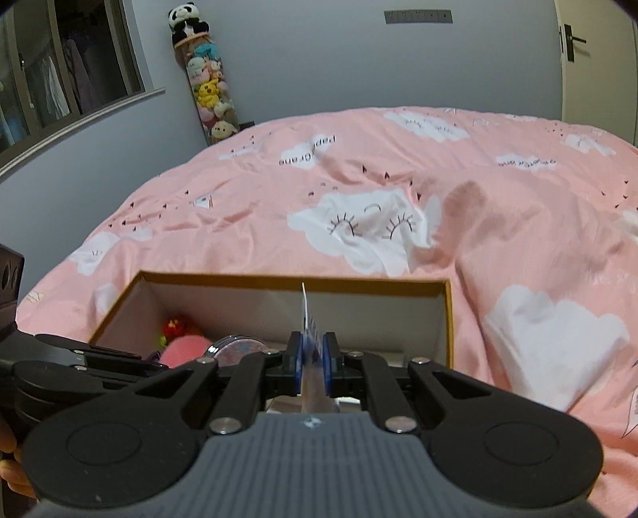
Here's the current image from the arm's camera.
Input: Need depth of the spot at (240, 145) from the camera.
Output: 39.7in
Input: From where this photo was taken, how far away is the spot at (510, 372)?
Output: 6.8in
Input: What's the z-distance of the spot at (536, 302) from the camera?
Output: 7.5in
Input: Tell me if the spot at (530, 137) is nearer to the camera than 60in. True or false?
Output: True
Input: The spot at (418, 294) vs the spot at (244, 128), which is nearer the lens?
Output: The spot at (418, 294)
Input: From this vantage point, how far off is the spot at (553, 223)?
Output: 8.7in
